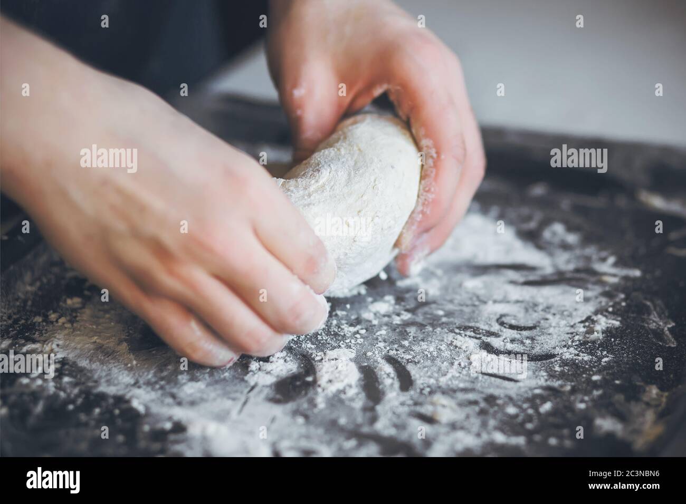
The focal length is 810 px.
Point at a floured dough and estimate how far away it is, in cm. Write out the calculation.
Location: (359, 194)
Endpoints: (340, 294), (372, 114)
Apparent size = √((372 − 340)² + (294 − 114)²) = 183 px
Actual size ≈ 9.5 cm
Depth = focal length × actual size / apparent size = 810 × 9.5 / 183 = 42.0 cm
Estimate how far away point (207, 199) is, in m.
0.336
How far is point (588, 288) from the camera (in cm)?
45.7
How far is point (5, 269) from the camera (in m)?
0.430
